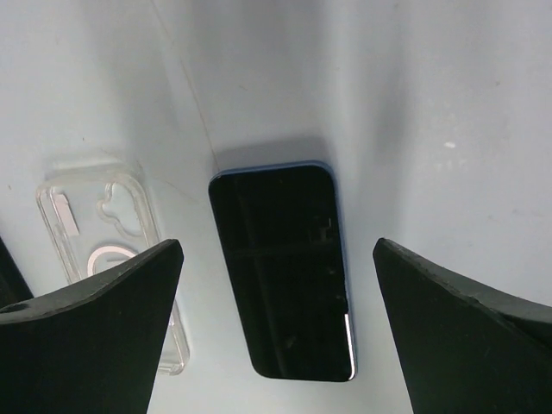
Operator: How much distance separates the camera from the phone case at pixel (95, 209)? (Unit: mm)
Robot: 226 mm
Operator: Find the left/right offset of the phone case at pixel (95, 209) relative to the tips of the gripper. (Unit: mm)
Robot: 120 mm left
